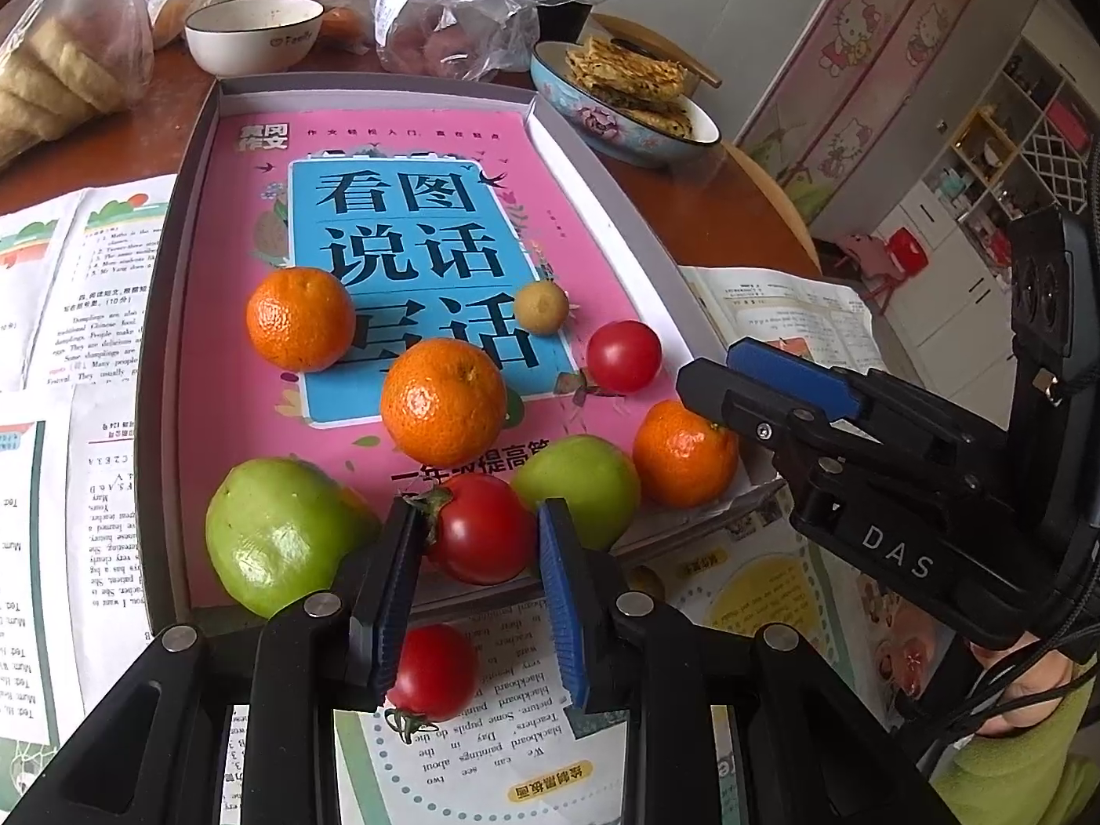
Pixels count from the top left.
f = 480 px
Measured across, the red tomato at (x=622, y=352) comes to 3.2 centimeters.
